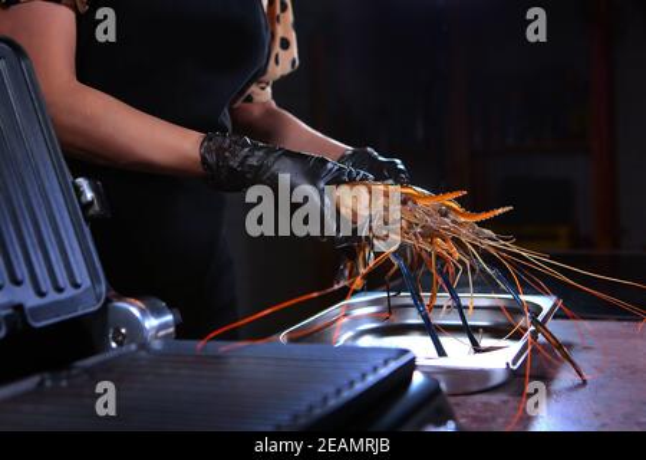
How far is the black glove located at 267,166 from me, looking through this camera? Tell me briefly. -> The depth is 153 centimetres.
